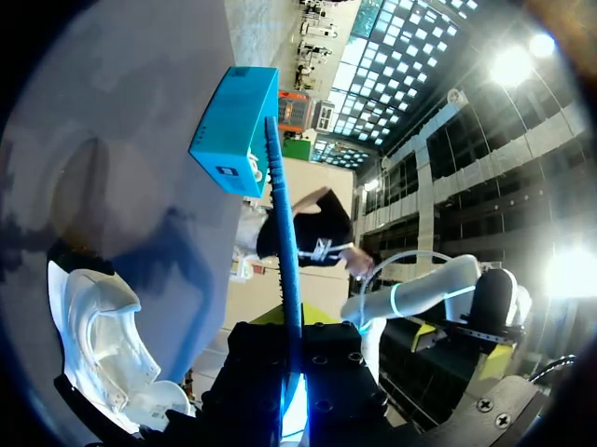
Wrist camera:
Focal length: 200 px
(1) Length of the straight line joining the spot at [436, 241] and the insole at pixel [282, 232]? [feet]
Solution: 20.9
(2) Less than 10 ft between the lens and the spot at [394, 153]? (yes/no)
Solution: no
(3) how far away is the spot at [320, 107] from the spot at [402, 224]
[feet]
Solution: 16.9
(4) The insole at pixel [282, 232] or the spot at [219, 169], which one's closer?
Solution: insole at pixel [282, 232]
(5) Looking at this photo, what's the depth of the spot at [413, 157]? [feet]
Solution: 20.3
(6) Looking at this photo, is the spot at [154, 260] farther from the camera than the spot at [320, 107]? (yes/no)
Solution: no
(7) The spot at [402, 224] — depth? [feet]
Solution: 21.1
